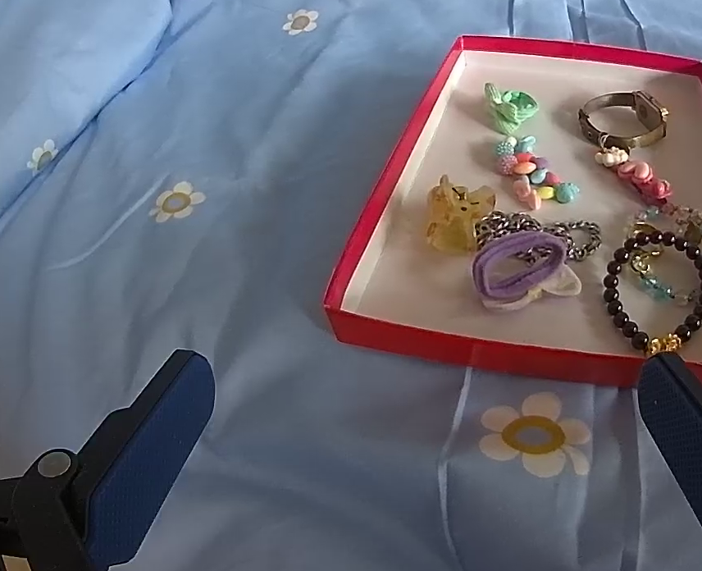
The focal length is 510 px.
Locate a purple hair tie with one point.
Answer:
[521, 265]

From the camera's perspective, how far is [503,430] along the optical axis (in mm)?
197

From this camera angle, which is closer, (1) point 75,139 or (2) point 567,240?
(2) point 567,240

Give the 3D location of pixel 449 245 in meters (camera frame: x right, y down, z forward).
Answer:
(0.051, -0.020, 0.260)

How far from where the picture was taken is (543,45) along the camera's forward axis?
0.35 metres

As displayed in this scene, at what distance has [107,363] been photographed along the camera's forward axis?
0.29 m

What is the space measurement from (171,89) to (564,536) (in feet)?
1.90

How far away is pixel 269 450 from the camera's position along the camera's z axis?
0.23 m

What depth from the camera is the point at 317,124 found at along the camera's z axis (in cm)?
40.9

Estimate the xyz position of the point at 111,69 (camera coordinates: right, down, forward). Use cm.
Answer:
(-32.0, -26.2, 56.1)

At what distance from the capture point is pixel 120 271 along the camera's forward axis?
349 millimetres

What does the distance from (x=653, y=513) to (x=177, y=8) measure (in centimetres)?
78.0

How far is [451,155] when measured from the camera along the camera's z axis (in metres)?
0.32

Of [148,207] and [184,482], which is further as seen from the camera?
[148,207]

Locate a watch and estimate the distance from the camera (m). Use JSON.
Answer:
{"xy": [623, 118], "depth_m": 0.308}

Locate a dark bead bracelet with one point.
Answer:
(656, 294)

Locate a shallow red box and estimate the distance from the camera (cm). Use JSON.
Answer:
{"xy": [367, 245], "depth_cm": 25.9}

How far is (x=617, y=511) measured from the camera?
156mm

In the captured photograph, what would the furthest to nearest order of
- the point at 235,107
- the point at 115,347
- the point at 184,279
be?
the point at 235,107, the point at 184,279, the point at 115,347

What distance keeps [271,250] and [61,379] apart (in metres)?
0.17

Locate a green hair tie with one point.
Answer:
(508, 105)

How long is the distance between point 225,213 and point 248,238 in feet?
0.13
